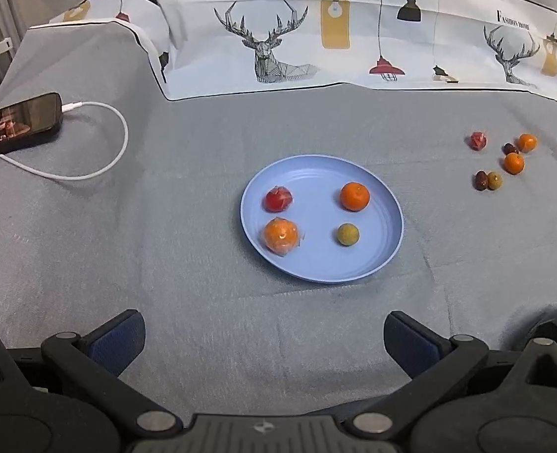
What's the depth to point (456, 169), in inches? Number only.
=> 21.1
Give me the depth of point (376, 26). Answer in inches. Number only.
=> 27.0
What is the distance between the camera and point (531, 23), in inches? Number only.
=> 25.9
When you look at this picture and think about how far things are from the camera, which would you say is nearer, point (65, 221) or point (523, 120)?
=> point (65, 221)
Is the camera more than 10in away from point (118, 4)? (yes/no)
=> yes
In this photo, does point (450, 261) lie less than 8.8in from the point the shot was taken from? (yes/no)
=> no
